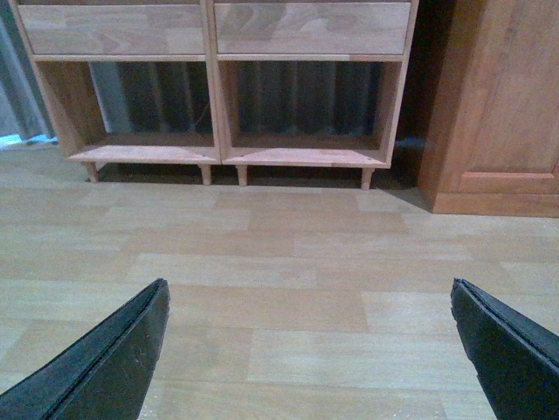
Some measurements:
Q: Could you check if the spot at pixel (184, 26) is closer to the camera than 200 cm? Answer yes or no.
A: Yes
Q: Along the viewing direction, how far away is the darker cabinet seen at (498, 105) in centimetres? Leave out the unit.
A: 96.9
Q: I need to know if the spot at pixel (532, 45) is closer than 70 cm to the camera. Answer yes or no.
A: No
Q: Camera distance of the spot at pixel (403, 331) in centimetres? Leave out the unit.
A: 74.2
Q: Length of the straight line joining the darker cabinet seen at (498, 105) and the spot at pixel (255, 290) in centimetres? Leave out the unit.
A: 84.3
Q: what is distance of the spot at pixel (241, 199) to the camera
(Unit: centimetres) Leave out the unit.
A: 122.6
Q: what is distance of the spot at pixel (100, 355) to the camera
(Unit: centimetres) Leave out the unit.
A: 7.0
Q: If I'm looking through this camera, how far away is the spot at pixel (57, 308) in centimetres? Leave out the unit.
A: 78.7
